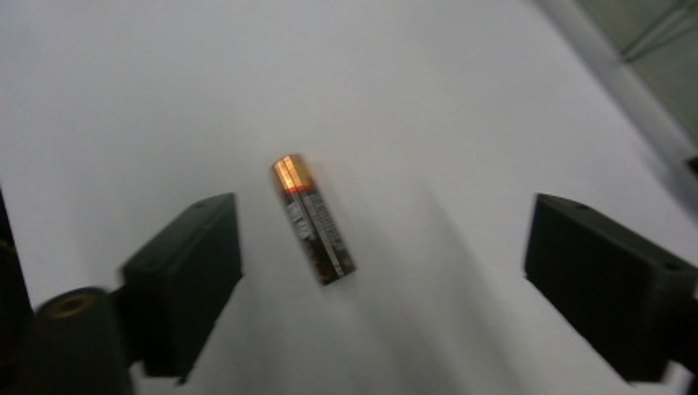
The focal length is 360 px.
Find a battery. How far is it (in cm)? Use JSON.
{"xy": [316, 229], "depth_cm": 12.6}
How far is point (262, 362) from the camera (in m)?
0.131
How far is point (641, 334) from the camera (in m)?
0.060
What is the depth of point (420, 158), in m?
0.144
